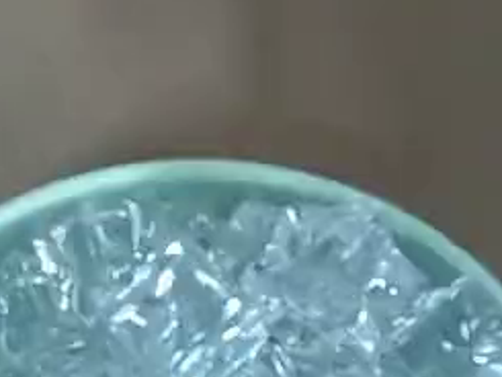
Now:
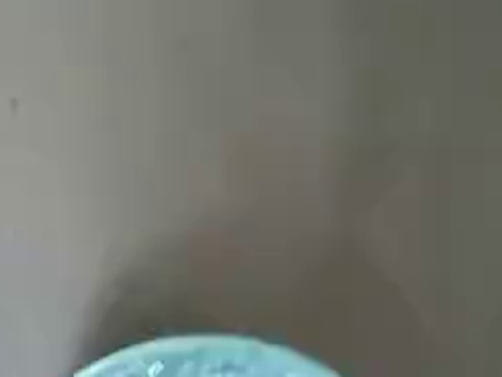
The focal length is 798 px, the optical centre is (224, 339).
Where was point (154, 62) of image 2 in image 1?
out of view
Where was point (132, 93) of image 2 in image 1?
out of view
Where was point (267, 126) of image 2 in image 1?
out of view
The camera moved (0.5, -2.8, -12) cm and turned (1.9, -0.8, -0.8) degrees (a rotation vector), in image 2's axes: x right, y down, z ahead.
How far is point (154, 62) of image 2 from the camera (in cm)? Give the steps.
Match in image 1: out of view, so can't triangulate
Depth by eye ≈ 27.2 cm
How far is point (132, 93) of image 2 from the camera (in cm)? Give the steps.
Match in image 1: out of view, so can't triangulate
Depth by eye ≈ 27.4 cm
